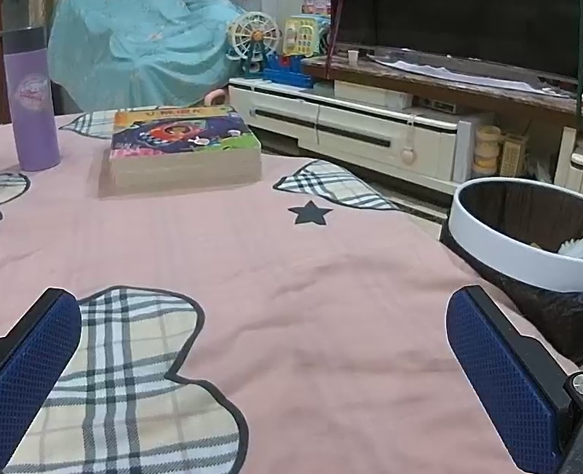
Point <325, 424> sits 23.5 cm from the camera.
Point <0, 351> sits 7.5 cm from the camera.
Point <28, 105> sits 49.6 cm from the camera.
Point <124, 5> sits 205.2 cm from the camera.
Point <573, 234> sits 44.6 cm from the camera.
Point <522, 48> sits 129.2 cm from the camera.
